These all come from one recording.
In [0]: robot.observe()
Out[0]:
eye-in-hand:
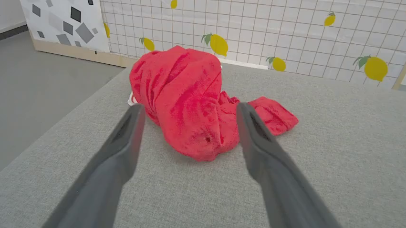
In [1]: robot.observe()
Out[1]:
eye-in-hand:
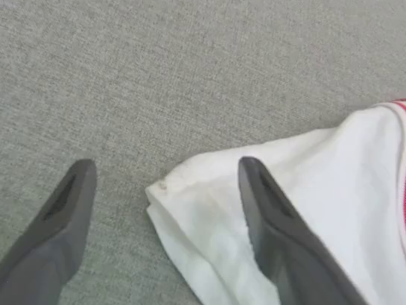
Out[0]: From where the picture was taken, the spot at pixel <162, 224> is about 22 cm away.
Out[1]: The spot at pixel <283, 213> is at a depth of 9 cm.
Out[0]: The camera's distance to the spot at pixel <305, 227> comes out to 6 cm.
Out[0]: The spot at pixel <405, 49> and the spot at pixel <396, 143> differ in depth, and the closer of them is the spot at pixel <396, 143>.
